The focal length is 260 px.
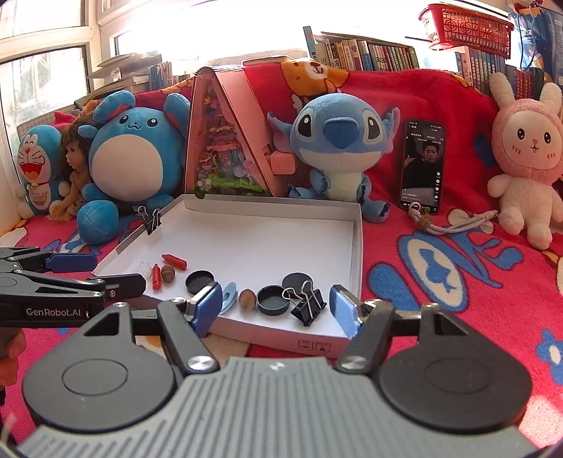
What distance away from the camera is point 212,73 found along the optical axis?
0.328m

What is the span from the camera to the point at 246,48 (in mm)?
596

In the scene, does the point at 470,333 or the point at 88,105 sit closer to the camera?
the point at 470,333

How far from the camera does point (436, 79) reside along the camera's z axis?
13.77 inches

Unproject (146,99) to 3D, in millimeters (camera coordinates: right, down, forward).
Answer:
(-254, -242, 422)

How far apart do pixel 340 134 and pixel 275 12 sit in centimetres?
49.2

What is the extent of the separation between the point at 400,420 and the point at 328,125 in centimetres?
34.5

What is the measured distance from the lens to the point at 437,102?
36.7cm

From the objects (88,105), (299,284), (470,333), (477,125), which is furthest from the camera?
(88,105)

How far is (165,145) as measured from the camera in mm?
411

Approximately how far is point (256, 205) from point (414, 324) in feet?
1.133

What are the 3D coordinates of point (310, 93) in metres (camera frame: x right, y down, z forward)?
(0.057, -0.229, 0.421)

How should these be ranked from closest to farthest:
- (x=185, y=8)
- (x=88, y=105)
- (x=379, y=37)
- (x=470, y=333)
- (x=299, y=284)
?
(x=470, y=333) < (x=299, y=284) < (x=379, y=37) < (x=88, y=105) < (x=185, y=8)

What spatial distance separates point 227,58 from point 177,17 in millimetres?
270

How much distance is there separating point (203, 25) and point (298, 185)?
1.980ft

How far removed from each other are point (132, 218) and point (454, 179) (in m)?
0.603

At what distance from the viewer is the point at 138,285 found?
20.0 cm

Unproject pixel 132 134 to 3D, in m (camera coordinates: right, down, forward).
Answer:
(-0.250, -0.154, 0.383)

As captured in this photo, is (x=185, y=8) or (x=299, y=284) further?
(x=185, y=8)

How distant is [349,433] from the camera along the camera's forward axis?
3.4 centimetres

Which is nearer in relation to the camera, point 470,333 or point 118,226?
point 470,333

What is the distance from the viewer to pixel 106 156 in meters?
0.377

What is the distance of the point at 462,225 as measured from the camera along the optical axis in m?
0.340
